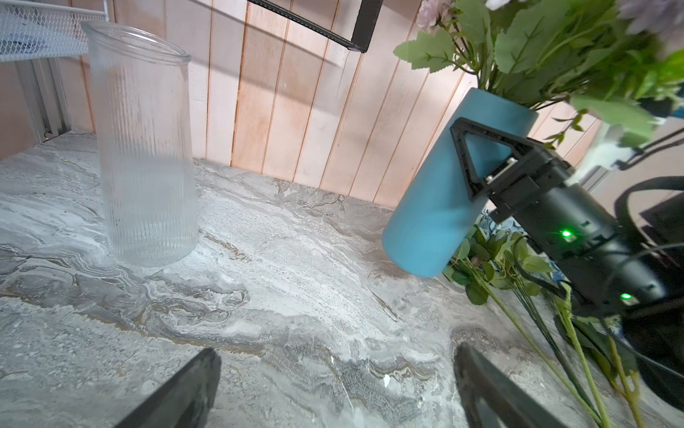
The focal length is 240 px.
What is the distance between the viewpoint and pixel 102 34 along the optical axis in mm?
164

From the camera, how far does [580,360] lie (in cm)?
37.0

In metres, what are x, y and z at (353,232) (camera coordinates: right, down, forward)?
(0.034, 0.020, 0.450)

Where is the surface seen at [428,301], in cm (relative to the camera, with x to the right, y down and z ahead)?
(14.5, 11.7, 37.4)

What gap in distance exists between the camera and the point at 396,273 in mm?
400

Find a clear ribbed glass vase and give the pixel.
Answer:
[144, 148]

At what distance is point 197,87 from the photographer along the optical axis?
0.439 m

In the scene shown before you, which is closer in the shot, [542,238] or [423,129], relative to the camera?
[542,238]

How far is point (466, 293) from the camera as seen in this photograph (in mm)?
423

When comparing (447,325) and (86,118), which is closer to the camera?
(447,325)

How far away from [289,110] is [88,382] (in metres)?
0.452

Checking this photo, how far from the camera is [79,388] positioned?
0.174 metres

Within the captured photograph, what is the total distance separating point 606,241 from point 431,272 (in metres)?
0.170

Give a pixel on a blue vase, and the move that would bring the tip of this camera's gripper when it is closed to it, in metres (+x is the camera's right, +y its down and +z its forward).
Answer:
(433, 207), offset (0.119, -0.066, 0.195)

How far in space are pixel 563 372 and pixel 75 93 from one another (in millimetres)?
897

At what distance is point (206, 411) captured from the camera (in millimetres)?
84

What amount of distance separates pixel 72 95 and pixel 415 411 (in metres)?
0.681

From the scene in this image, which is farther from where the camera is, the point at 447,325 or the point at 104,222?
the point at 447,325

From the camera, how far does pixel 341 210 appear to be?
1.629ft
